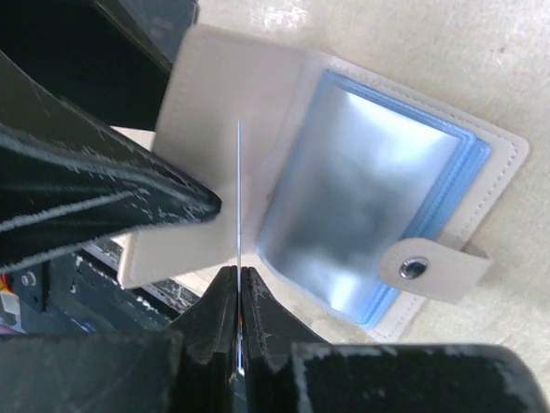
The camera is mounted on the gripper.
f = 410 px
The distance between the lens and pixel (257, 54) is 13.3 cm.
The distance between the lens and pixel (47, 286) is 34.2 cm.
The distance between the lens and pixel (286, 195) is 19.9 cm.
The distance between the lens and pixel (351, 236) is 18.6 cm.
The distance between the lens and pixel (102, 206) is 12.0 cm.
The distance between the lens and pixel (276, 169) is 19.0 cm.
